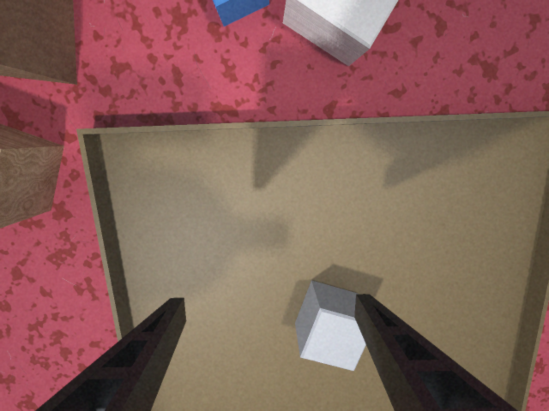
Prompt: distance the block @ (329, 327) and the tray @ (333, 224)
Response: The vector from the block @ (329, 327) to the tray @ (333, 224) has a length of 61 mm.

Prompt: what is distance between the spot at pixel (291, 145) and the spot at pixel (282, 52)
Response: The straight-line distance between the spot at pixel (291, 145) and the spot at pixel (282, 52) is 52 mm.

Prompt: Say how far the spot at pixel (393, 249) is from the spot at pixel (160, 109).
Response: The spot at pixel (393, 249) and the spot at pixel (160, 109) are 169 mm apart.

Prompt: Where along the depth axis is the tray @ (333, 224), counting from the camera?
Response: In this image, the depth of the tray @ (333, 224) is roughly 184 mm.

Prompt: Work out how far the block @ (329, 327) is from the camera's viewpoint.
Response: Along the camera's viewing axis, the block @ (329, 327) is 163 mm out.

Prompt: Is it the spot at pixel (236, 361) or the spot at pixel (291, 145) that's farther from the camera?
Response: From the camera's viewpoint, the farther of the spot at pixel (236, 361) and the spot at pixel (291, 145) is the spot at pixel (236, 361).

